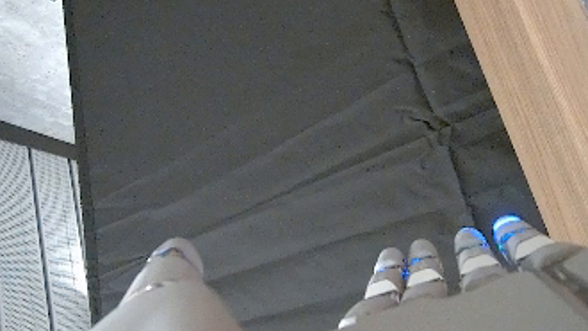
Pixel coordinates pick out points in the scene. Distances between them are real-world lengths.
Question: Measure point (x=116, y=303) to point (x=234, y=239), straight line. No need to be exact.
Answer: 0.30 meters

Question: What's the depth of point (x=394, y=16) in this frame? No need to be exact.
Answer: 0.67 meters

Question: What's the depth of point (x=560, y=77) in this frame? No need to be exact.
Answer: 0.32 meters

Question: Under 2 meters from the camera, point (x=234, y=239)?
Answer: Yes

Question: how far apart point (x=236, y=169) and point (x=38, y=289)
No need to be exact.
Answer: 1.24 meters

